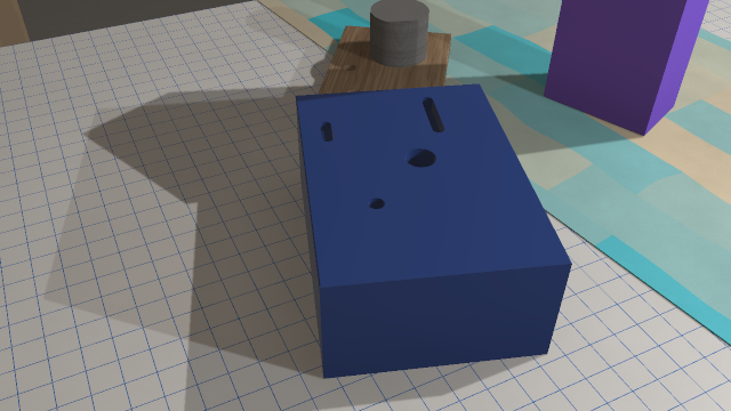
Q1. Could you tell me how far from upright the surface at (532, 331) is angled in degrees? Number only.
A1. 0

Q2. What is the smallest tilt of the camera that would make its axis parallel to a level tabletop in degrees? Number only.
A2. 40

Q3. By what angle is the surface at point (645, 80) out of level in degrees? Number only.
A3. 90

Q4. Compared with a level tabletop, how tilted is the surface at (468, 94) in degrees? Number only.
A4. 0

